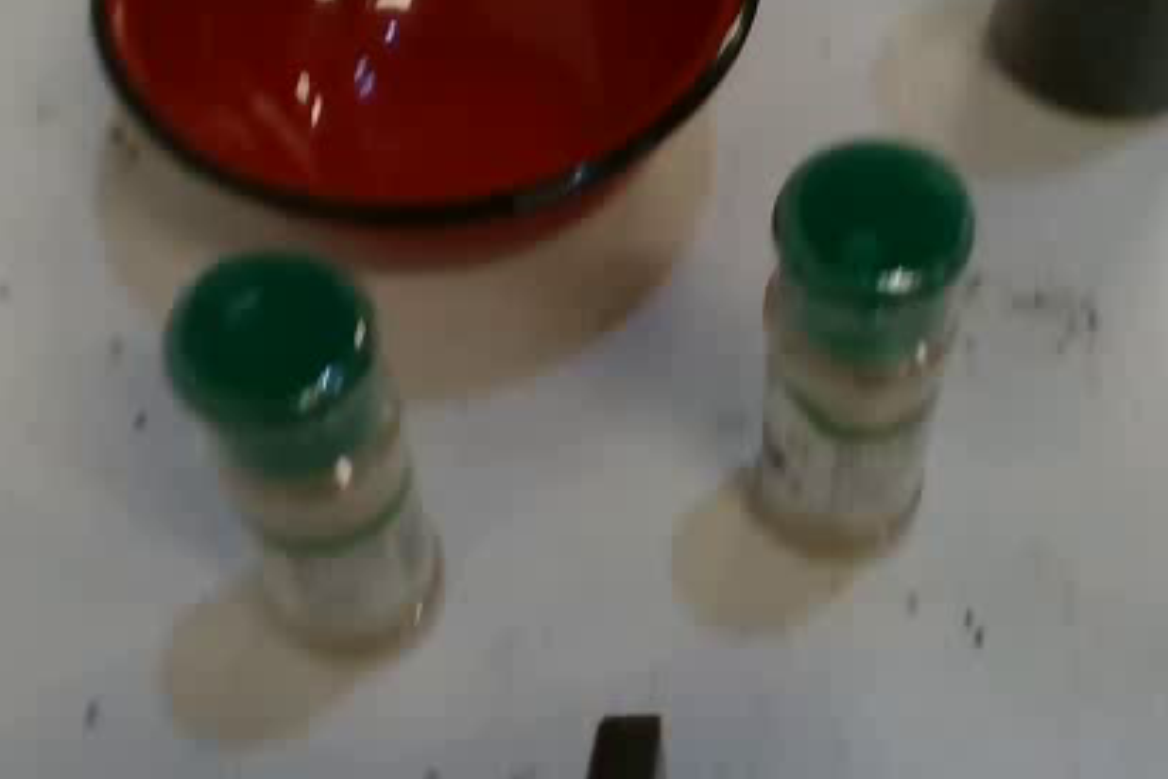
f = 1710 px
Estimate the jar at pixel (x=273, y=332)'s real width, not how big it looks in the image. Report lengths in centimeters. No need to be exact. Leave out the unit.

3

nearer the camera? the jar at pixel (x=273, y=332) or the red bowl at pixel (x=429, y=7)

jar

